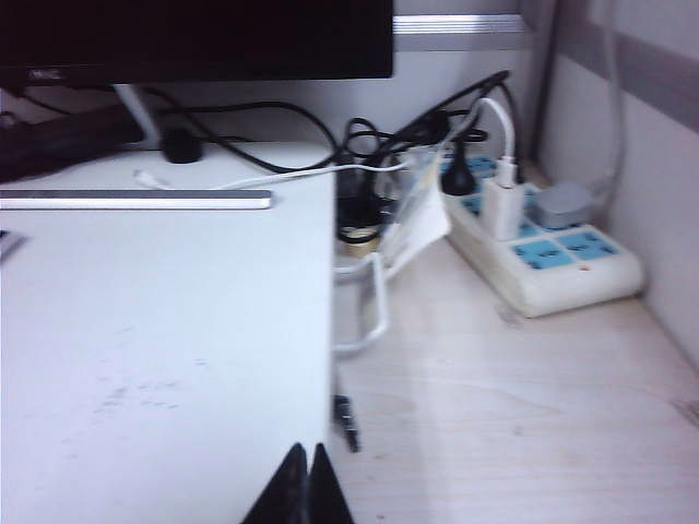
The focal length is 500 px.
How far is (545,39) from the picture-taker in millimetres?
531

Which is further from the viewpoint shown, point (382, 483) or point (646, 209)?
point (646, 209)

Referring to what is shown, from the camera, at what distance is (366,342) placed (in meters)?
0.310

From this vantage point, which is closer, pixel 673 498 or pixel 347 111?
pixel 673 498

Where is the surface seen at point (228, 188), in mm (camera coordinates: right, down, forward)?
(-107, -61, 419)

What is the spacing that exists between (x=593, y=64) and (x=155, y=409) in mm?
455

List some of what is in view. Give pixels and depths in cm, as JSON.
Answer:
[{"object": "white power strip", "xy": [541, 246], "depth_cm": 38.7}]

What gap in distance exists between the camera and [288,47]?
376mm

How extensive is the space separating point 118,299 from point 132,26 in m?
0.211

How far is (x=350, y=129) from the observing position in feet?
1.809

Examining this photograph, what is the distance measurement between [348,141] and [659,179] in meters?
0.285

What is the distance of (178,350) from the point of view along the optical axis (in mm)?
255

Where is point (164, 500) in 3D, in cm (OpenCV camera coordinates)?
(-7.2, 9.0, 18.7)

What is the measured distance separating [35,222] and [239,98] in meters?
0.247

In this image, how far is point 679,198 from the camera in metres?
0.338

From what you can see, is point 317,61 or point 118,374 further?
point 317,61

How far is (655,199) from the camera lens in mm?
366

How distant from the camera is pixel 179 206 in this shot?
15.38 inches
